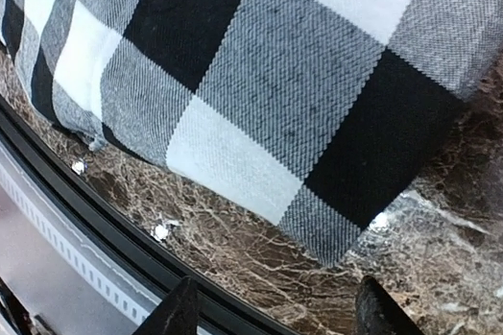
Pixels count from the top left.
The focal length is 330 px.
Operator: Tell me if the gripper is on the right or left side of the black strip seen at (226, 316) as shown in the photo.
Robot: right
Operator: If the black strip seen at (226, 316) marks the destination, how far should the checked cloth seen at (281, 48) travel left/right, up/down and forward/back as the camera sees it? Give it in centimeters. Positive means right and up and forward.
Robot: [-3.5, -14.7, 10.9]
